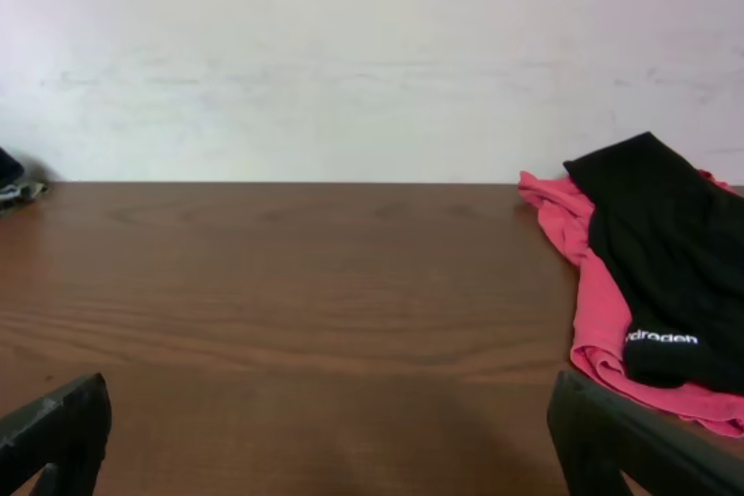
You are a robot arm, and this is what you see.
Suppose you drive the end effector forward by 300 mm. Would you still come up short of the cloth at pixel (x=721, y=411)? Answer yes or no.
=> no
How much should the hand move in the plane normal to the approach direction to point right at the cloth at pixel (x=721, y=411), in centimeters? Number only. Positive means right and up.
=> (+24.0, -13.3)
